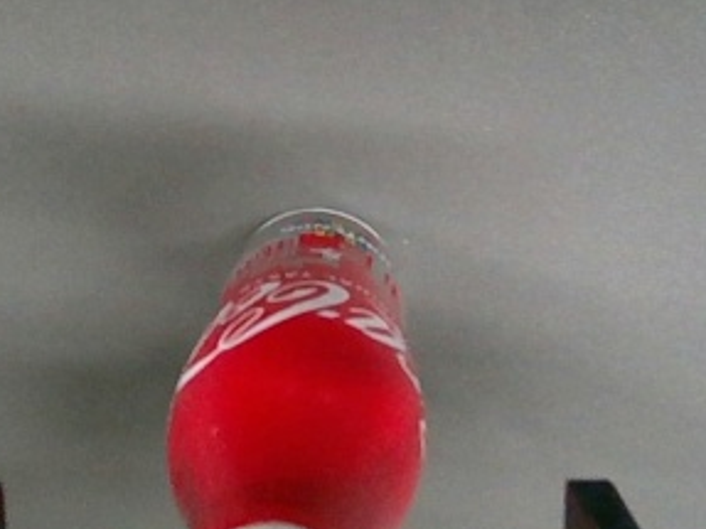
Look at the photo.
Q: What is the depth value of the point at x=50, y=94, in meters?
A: 0.276 meters
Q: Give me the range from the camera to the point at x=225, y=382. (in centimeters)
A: 16.7 centimeters
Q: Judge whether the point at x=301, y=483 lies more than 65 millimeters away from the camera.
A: Yes
